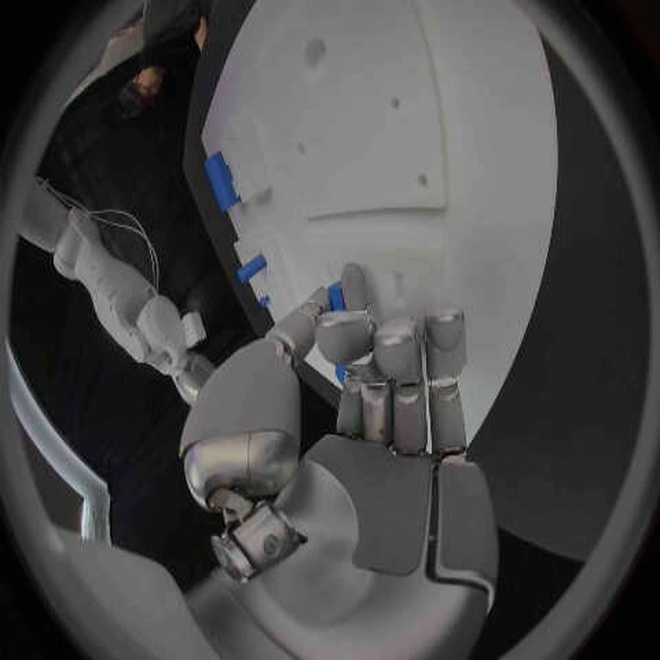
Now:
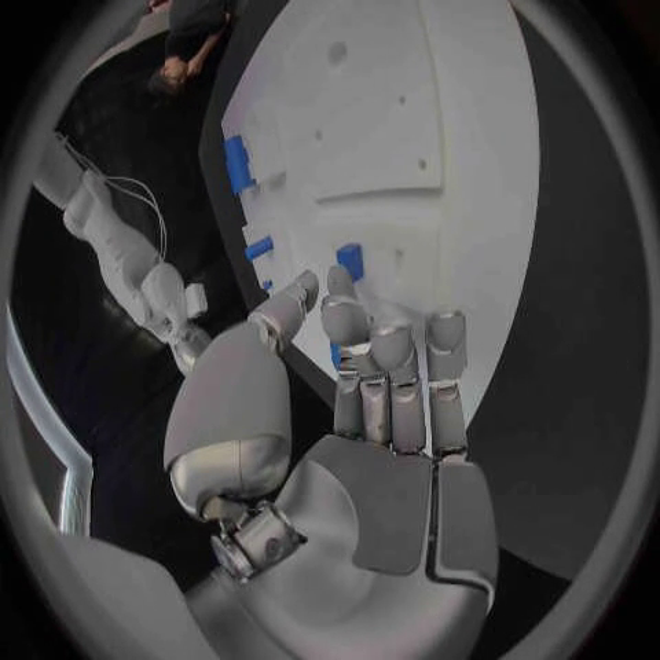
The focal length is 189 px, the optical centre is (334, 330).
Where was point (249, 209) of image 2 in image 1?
[239, 226]
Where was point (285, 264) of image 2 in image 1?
[281, 282]
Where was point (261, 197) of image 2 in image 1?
[250, 214]
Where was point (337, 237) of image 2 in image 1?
[334, 256]
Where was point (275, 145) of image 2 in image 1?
[258, 161]
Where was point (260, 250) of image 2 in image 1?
[254, 269]
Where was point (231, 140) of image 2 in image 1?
[213, 158]
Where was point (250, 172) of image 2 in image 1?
[235, 189]
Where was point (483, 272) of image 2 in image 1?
[491, 292]
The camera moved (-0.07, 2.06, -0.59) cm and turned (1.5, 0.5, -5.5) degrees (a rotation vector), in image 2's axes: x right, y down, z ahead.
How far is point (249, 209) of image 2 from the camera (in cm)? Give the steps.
Match in image 1: (239, 226)
Lens distortion: too large to triangulate
Estimated depth ≈ 28.3 cm
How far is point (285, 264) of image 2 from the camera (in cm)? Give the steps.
Match in image 1: (281, 282)
Lens distortion: too large to triangulate
Estimated depth ≈ 24.4 cm
